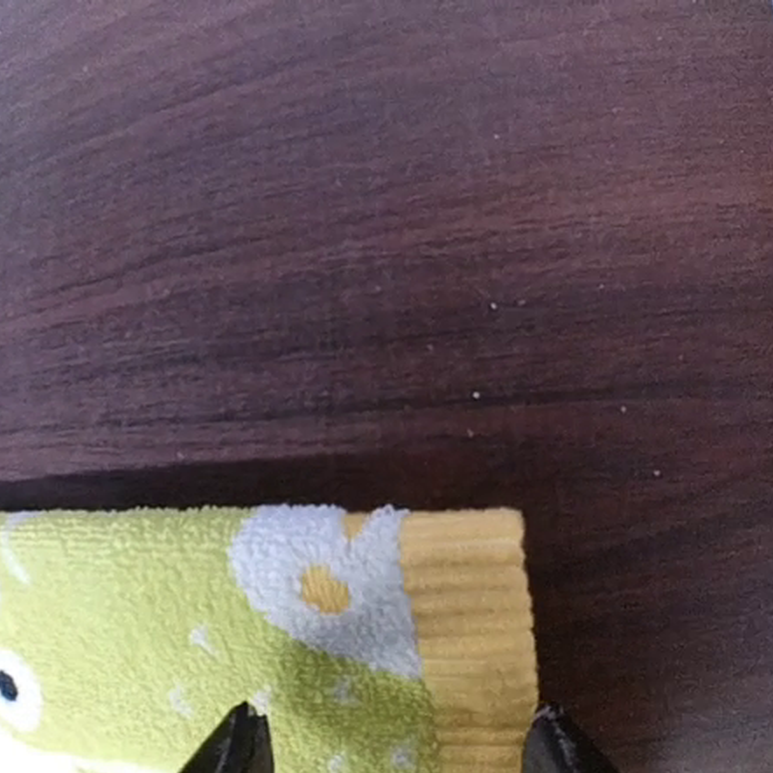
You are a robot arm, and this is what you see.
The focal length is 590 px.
**Question:** Estimate the distance between the fingertips and the lime-green towel at (23, 668). A rough figure will do.
**Answer:** ~10 centimetres

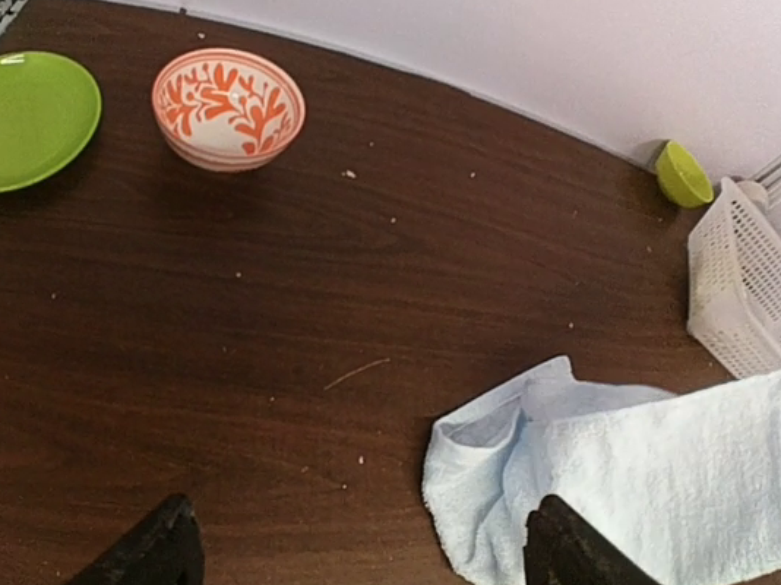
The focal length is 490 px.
**Question:** Estimate the distance between the fingertips and the cloth at (628, 467). A rough figure will do.
**Answer:** ~25 centimetres

